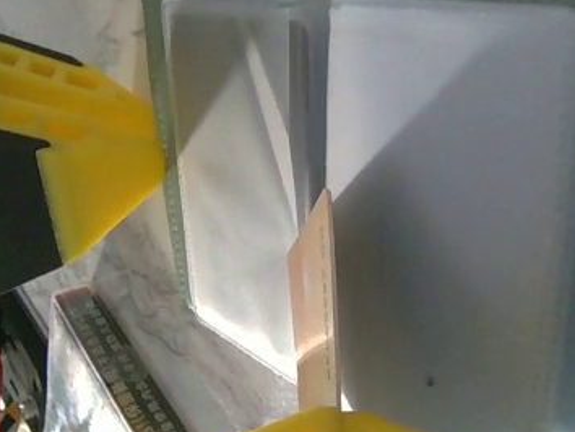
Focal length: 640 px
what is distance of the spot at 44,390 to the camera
36.6 cm.

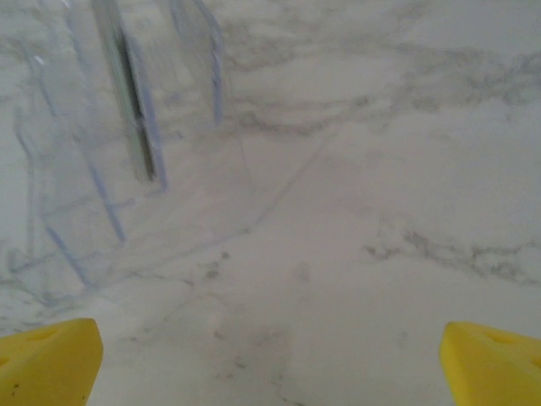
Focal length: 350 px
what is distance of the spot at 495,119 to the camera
20.0 cm.

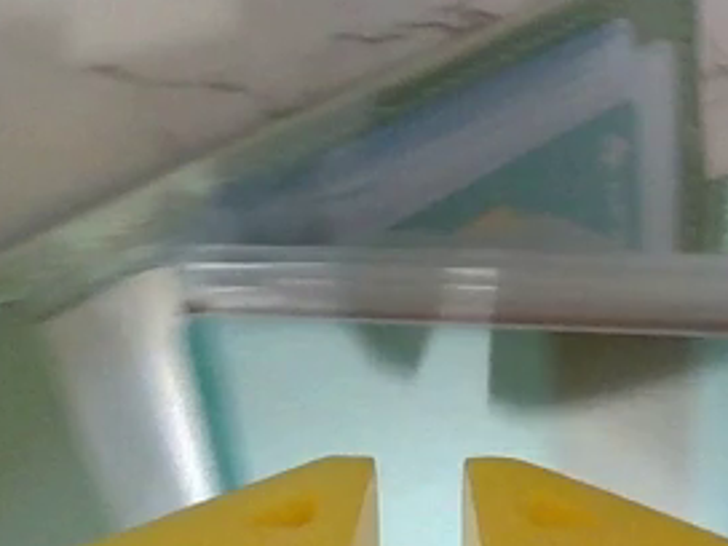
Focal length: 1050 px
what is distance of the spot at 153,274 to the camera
10.9 cm.

